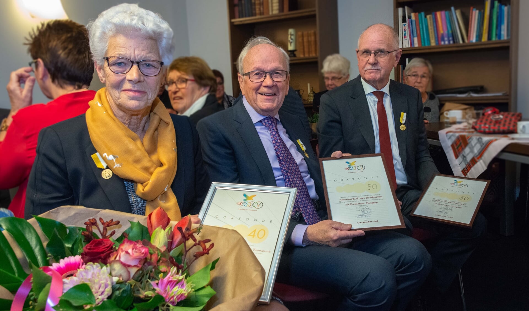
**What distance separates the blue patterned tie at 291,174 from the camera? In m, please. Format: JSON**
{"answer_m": 2.007}

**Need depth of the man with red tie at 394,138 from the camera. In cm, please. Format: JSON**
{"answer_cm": 197.0}

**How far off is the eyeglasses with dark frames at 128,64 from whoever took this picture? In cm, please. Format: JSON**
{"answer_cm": 176.3}

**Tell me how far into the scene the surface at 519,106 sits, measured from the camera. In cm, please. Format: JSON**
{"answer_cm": 172.8}

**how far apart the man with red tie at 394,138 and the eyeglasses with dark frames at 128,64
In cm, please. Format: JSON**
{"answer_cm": 89.8}

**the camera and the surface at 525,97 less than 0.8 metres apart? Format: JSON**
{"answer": false}

